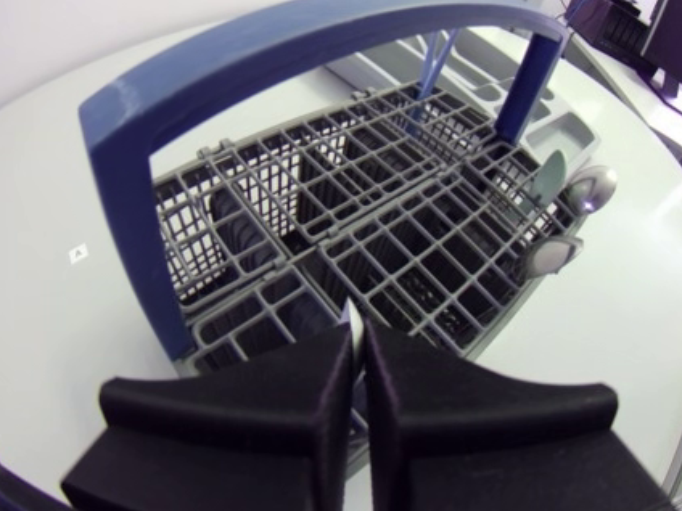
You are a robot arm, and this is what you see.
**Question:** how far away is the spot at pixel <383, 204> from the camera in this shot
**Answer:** The scene depth at the spot at pixel <383, 204> is 0.168 m.

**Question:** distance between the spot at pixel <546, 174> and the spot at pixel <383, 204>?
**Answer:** The estimated distance from the spot at pixel <383, 204> to the spot at pixel <546, 174> is 0.094 m.

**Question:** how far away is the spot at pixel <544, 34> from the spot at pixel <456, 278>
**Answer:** The spot at pixel <544, 34> lies at a distance from the spot at pixel <456, 278> of about 0.120 m.

